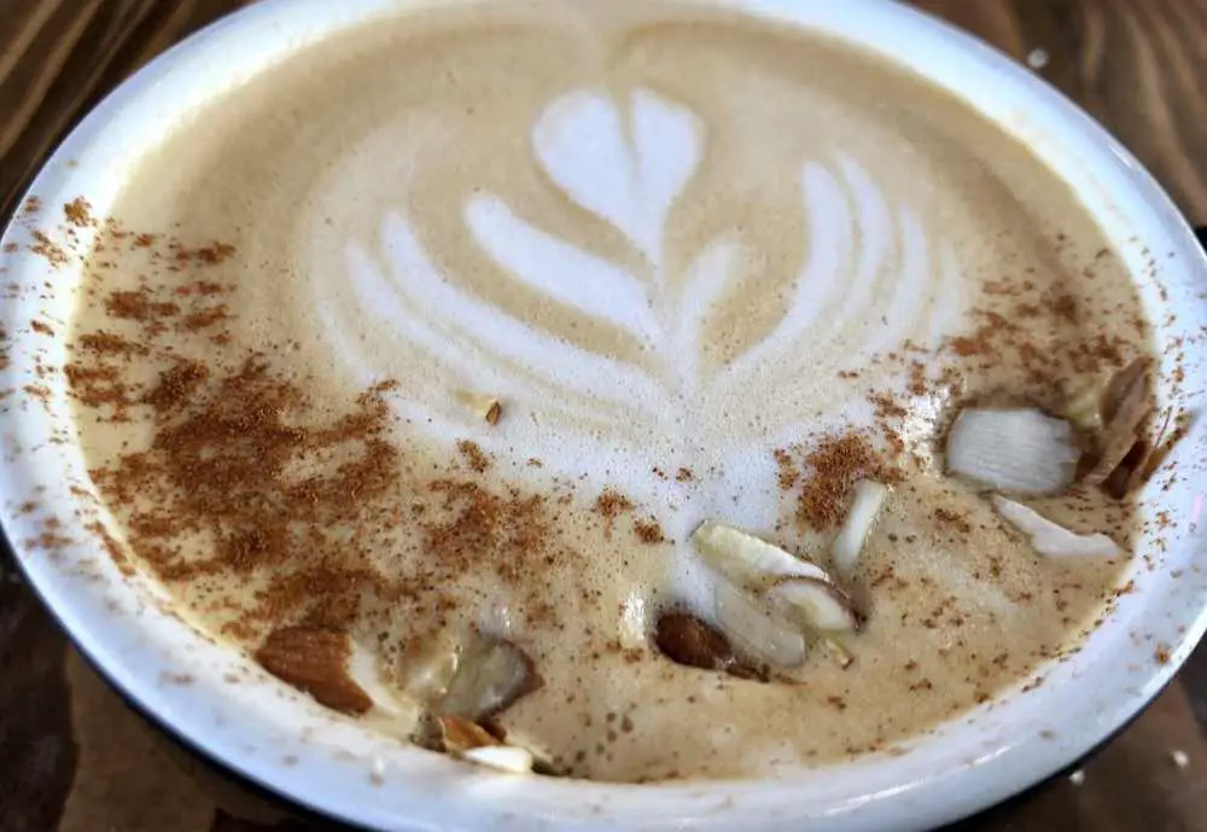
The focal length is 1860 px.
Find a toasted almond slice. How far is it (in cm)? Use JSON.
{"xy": [748, 557], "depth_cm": 15.2}
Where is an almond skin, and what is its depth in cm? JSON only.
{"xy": [315, 665], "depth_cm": 14.3}
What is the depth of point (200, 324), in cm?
16.4
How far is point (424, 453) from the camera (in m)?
0.157
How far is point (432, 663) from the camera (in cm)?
14.5
